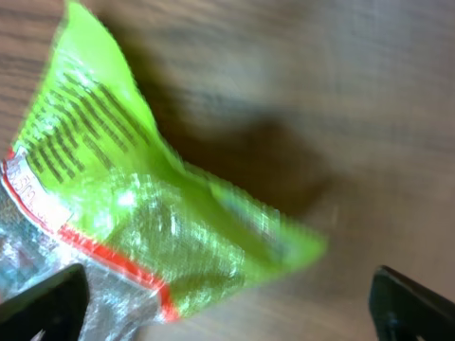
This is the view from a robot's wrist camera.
Teleop check — nudging the hand 2cm forward, would it still be short of the candy bag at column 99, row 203?

Yes.

What's the planar correction from the current tool axis to the candy bag?

Left 5.1cm, up 0.8cm.

